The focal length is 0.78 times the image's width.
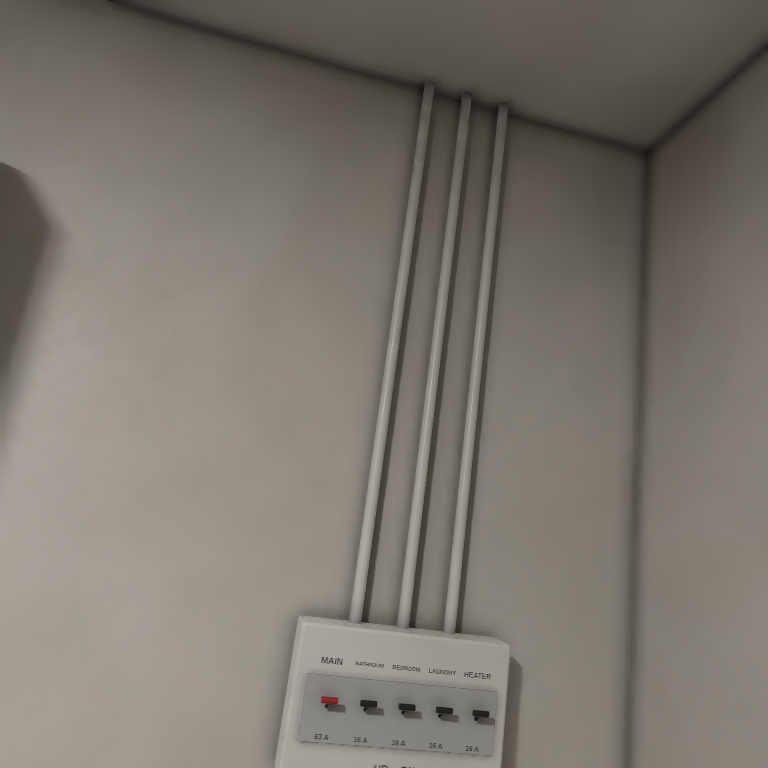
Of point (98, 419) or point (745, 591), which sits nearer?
point (745, 591)

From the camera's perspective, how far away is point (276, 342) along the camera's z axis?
1.062m

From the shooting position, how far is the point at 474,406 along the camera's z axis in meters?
1.086

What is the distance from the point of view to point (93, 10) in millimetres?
1118

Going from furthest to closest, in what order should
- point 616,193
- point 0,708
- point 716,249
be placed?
point 616,193
point 716,249
point 0,708

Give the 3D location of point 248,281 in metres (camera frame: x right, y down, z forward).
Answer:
(-0.241, -0.182, 1.074)

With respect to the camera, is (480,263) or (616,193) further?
(616,193)

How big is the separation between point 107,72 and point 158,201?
10.48 inches

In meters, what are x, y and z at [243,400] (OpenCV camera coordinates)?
(-0.239, 0.028, 1.028)

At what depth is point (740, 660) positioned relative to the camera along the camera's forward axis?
2.794ft

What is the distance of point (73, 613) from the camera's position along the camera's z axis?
0.908m

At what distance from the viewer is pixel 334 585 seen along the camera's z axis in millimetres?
997

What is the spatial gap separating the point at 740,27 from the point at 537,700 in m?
1.177

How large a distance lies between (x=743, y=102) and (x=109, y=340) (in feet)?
3.817

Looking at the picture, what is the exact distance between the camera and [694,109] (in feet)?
3.908

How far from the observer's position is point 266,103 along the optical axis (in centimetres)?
115.5

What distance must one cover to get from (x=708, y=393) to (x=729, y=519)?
21.2 cm

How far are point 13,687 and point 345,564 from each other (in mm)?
508

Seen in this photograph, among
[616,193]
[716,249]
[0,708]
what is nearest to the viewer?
[0,708]

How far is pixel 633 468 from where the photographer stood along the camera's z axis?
3.811ft

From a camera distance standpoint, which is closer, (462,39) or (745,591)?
(745,591)

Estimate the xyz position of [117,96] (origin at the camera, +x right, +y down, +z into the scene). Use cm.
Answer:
(-48.2, -52.0, 109.4)

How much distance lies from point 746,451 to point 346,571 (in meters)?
0.650
